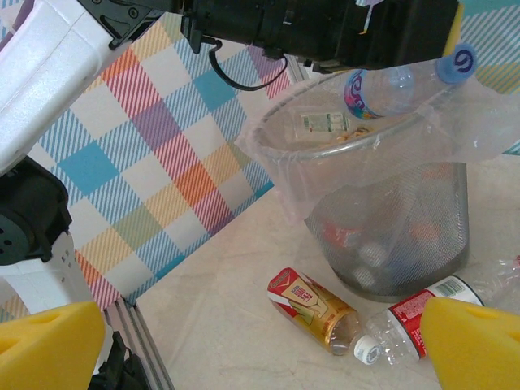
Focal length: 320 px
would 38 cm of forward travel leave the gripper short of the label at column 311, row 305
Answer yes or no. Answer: no
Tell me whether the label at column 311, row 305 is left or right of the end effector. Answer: right
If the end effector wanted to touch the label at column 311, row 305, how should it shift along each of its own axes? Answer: 7.3 cm to the right, 25.4 cm down, 25.8 cm forward
